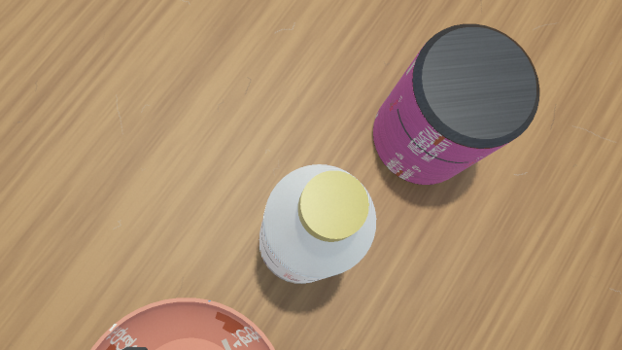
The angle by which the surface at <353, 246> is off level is 63°.
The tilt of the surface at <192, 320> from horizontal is 51°.
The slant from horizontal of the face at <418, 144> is 90°.
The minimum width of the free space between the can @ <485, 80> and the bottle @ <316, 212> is 5.2cm.
